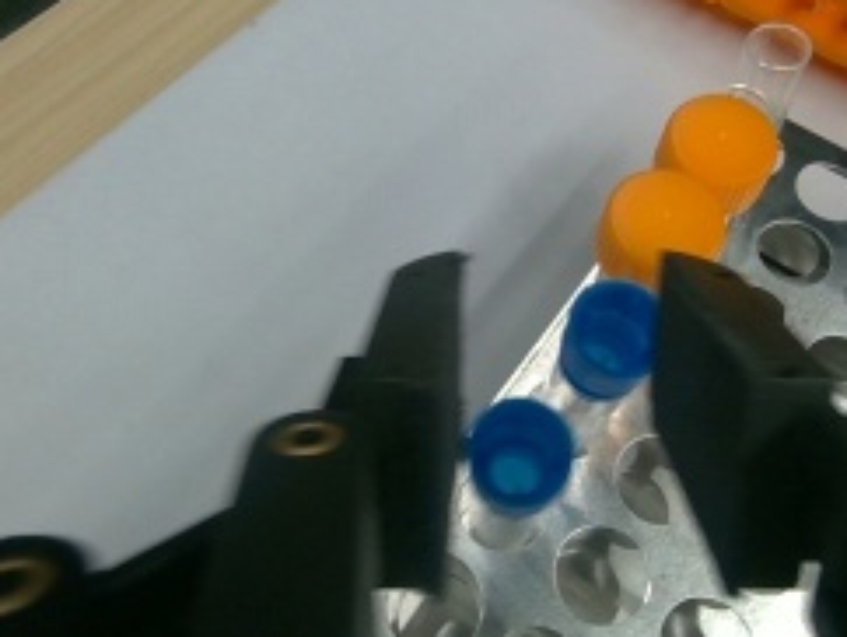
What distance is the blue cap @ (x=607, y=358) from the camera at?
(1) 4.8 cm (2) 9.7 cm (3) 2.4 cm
(2) 9.7 cm
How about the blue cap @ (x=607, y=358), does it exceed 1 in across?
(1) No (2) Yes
(1) No
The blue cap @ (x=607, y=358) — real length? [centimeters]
1.6 cm.
